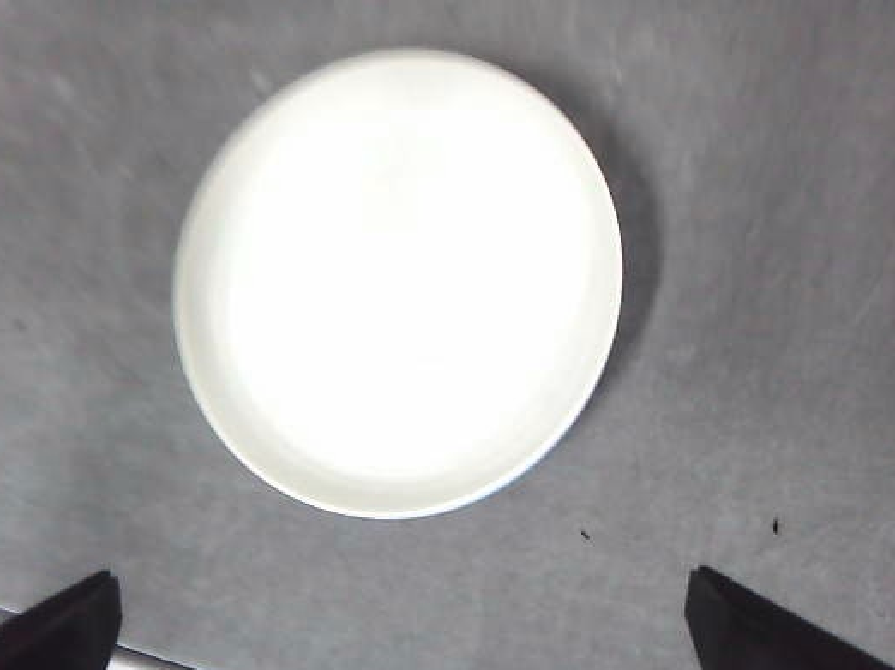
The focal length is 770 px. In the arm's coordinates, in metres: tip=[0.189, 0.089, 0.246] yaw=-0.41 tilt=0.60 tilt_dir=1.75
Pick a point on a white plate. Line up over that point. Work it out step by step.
White plate: pixel (398, 283)
Going straight down, the gripper lands at: (587, 537)
Offset right in the image ≈ -0.083 m
Offset up in the image ≈ 0.116 m
Image right, in the arm's axes = (cos(yaw), sin(yaw)) = (cos(-0.41), sin(-0.41)) = (0.917, -0.399)
Image up, in the arm's axes = (-sin(yaw), cos(yaw)) = (0.399, 0.917)
Move = offset right * image right + offset up * image up = -0.083 * (0.917, -0.399) + 0.116 * (0.399, 0.917) = (-0.030, 0.139) m
Target = tip + move = (0.189, 0.089) + (-0.030, 0.139) = (0.159, 0.228) m
Length of the move = sqrt((-0.030)^2 + 0.139^2) = 0.142 m
Already lined up (within 0.02 m)? 0.142 >= 0.02, so no
